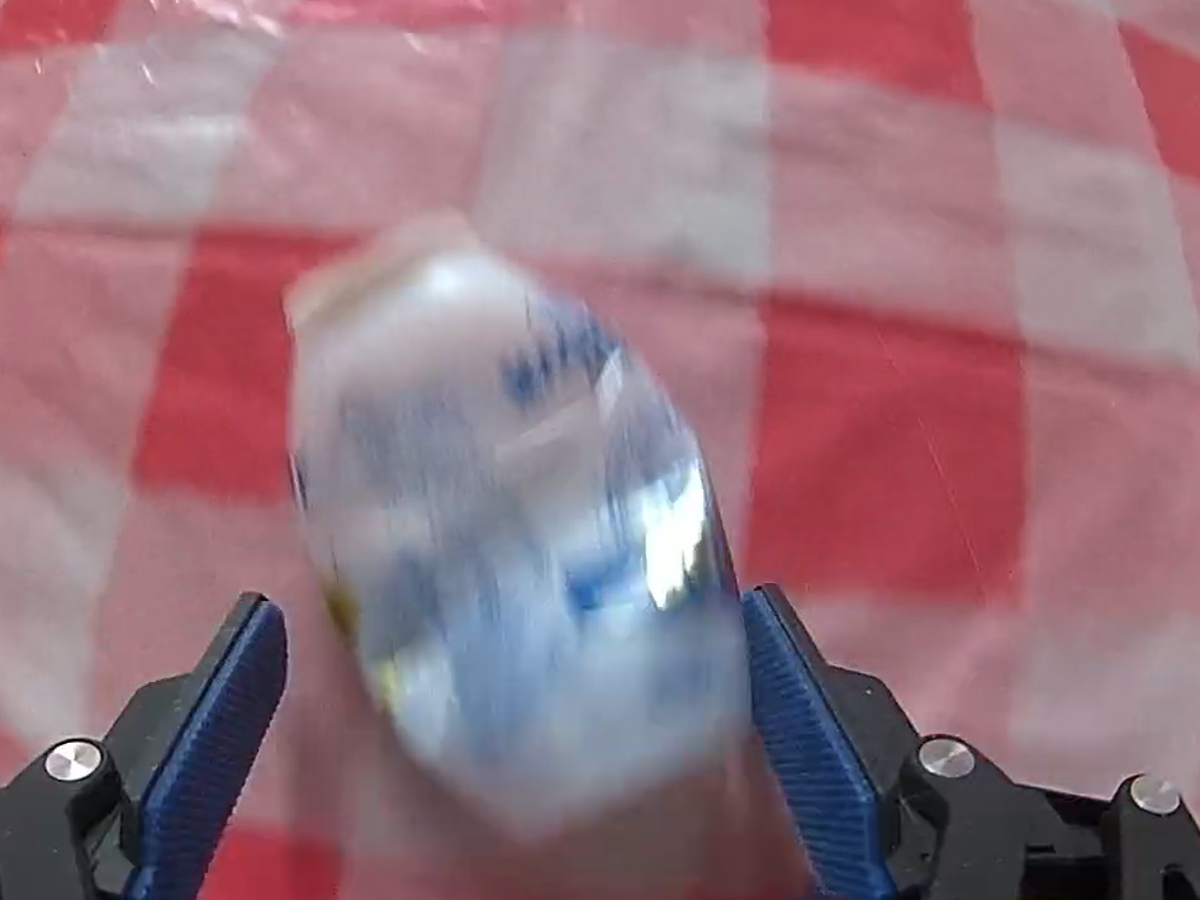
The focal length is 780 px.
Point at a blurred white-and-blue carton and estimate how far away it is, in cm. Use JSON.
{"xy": [508, 515], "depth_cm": 10.6}
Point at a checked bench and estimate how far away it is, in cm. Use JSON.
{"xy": [964, 147], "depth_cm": 14.5}
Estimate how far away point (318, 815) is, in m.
0.12
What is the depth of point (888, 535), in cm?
12.4
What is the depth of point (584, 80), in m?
0.15
